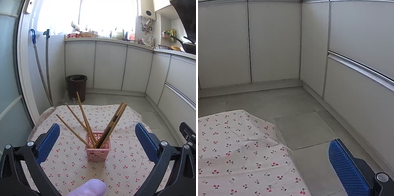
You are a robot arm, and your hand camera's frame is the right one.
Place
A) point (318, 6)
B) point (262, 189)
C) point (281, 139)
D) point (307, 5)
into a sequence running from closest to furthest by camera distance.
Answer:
point (262, 189) < point (281, 139) < point (318, 6) < point (307, 5)

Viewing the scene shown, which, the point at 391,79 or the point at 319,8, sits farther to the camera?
the point at 319,8

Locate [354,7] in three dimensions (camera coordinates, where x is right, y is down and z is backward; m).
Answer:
(0.296, -0.418, -0.696)

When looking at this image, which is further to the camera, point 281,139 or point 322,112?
point 322,112

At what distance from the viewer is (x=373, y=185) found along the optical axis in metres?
0.072

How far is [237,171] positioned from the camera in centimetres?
37.7

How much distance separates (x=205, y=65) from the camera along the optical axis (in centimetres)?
109.4

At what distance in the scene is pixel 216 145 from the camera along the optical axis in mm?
437

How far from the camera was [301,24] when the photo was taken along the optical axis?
48.74 inches

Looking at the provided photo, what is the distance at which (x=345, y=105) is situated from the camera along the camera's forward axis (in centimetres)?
91.5

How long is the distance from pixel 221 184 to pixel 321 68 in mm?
922

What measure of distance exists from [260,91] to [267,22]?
0.557 m

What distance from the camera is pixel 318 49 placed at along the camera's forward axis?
1.093 metres

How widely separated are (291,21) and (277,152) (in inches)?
41.04

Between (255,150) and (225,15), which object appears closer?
(255,150)

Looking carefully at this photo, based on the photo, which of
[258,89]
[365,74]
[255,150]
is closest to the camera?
[255,150]

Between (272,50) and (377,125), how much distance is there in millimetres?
912

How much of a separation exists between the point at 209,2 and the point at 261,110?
0.840 m

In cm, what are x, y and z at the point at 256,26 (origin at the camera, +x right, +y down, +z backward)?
(-26.6, -51.7, -111.9)

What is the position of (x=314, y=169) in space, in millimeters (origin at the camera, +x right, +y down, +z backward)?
(94, 321, -722)

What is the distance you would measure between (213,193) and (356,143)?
784 millimetres

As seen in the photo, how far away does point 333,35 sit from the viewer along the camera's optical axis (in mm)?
912

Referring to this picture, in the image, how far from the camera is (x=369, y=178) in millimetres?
76
